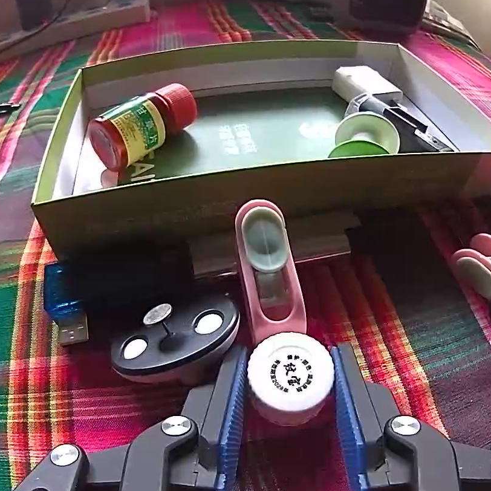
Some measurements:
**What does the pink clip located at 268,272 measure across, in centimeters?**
1.8 centimeters

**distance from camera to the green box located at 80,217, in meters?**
0.124 meters

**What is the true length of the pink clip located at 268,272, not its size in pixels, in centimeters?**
4.6 centimeters

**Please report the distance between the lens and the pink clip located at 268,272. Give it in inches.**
4.8 inches

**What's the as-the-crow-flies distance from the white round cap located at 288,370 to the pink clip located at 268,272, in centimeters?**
3.3 centimeters

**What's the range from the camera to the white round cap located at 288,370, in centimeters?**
10.9 centimeters

